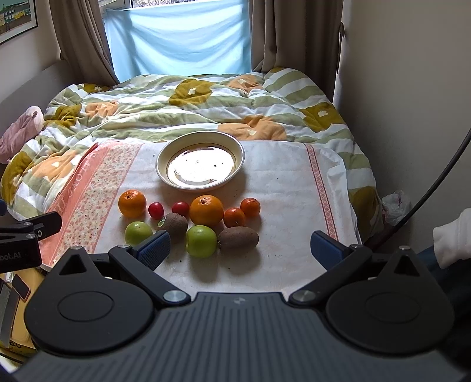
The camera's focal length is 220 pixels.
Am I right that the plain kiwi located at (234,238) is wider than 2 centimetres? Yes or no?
Yes.
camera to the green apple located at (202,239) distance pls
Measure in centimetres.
The green apple located at (202,239) sits about 33 centimetres away.
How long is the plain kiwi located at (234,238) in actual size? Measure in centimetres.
I'd put the plain kiwi located at (234,238) at 7 centimetres.
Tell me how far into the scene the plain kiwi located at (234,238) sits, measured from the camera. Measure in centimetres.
Close to 34 centimetres.
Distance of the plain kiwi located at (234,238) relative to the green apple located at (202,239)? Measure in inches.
Looks like 2 inches.
